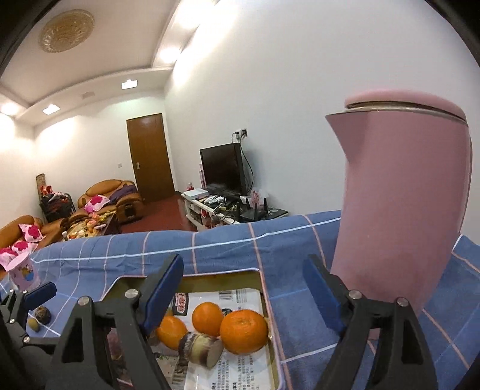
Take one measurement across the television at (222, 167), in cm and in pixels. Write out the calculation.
Actual span: about 43.4 cm
Edges: (219, 145), (227, 191)
Span in the image = sqrt((227 - 219)^2 + (191 - 145)^2) = 47 px
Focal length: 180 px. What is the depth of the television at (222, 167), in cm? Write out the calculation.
Depth = focal length * actual span / span in the image = 180 * 43.4 / 47 = 166.2 cm
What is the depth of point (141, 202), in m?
2.931
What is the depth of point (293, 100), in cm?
100.7
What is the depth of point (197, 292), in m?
0.216
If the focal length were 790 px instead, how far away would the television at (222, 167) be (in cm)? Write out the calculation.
Depth = focal length * actual span / span in the image = 790 * 43.4 / 47 = 729.5 cm
